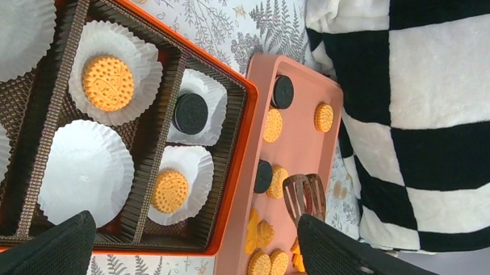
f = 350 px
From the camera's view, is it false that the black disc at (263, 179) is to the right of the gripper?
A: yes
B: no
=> B
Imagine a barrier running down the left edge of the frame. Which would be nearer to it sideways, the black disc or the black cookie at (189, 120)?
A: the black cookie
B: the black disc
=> A
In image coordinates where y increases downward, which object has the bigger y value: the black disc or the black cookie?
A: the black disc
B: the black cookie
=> A
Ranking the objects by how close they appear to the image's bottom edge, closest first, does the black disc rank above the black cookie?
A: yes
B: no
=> A
